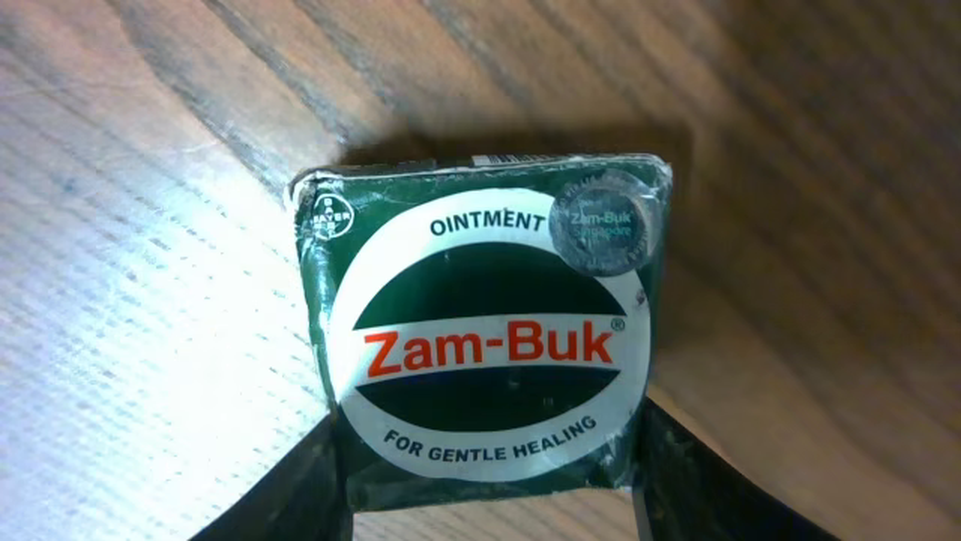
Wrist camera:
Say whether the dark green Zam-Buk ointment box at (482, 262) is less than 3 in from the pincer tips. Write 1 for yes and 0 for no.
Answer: 1
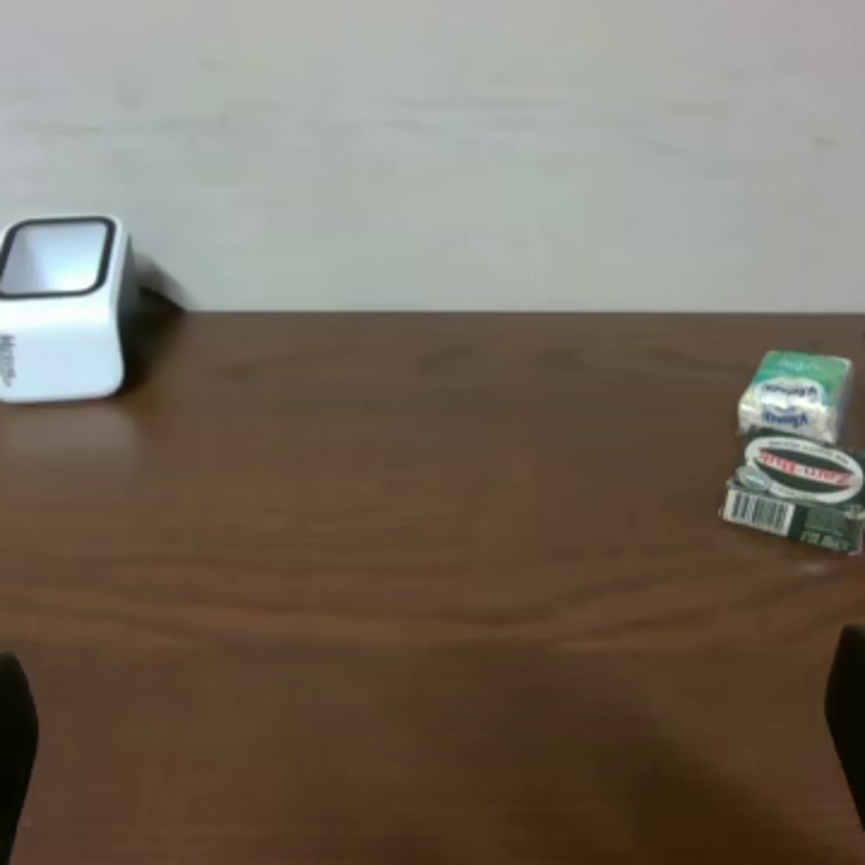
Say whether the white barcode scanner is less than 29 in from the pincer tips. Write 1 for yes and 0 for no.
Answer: 1
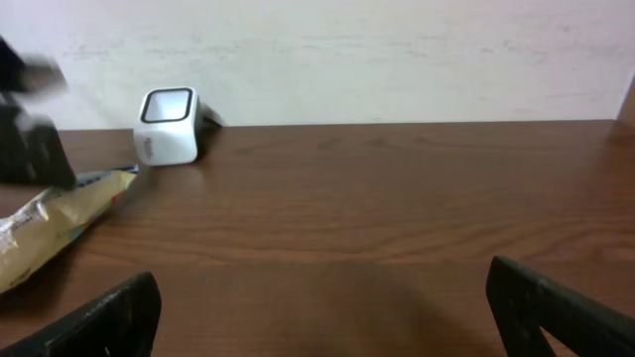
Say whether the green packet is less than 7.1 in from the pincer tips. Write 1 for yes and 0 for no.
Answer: 0
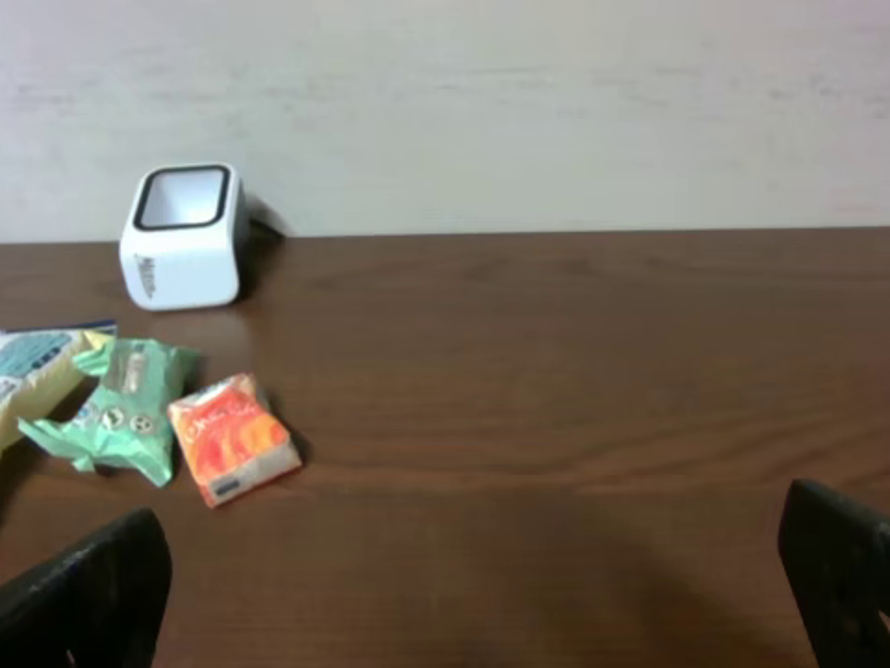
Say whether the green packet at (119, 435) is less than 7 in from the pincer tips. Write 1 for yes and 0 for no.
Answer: 0
